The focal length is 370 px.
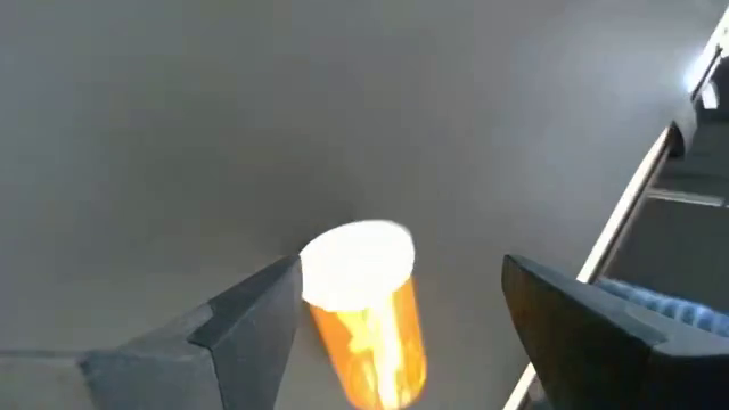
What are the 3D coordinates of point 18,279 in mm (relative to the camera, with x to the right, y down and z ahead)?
(-104, 21, 109)

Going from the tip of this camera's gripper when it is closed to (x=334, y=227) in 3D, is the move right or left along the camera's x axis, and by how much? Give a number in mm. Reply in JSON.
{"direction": "left", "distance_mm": 24}

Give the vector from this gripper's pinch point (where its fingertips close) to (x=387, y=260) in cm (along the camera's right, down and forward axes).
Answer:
(-0.2, 0.1, 3.2)

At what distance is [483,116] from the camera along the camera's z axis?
19.5 cm

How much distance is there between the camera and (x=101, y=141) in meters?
0.113

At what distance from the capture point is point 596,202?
0.884 feet

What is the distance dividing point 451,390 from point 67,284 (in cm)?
20.1

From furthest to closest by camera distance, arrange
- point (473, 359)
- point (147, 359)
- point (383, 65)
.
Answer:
point (473, 359), point (383, 65), point (147, 359)

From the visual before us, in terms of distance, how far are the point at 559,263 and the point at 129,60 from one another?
10.60 inches

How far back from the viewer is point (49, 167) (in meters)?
0.108

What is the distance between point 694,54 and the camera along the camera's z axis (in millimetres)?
307

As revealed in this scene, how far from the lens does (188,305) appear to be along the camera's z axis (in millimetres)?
135

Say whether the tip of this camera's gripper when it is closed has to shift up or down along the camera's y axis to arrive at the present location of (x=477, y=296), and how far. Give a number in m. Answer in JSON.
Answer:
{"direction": "down", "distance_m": 0.034}

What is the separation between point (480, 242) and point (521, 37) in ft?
0.378

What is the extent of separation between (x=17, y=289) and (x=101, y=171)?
0.042 m

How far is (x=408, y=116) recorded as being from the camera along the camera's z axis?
0.171m

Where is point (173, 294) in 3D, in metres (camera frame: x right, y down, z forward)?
(-0.070, 0.031, 0.132)

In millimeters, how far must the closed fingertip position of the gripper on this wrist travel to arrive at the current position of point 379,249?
36

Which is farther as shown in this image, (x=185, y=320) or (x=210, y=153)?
(x=210, y=153)

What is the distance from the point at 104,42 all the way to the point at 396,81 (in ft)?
0.352

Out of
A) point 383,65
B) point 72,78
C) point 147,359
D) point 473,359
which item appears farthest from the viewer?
point 473,359

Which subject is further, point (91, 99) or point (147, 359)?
point (91, 99)

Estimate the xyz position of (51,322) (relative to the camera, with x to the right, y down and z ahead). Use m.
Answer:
(-0.099, 0.036, 0.115)

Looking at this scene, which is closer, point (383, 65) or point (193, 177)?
point (193, 177)

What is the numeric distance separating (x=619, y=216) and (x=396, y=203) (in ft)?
0.714

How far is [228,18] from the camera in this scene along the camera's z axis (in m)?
0.125

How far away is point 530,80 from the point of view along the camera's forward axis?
20.9cm
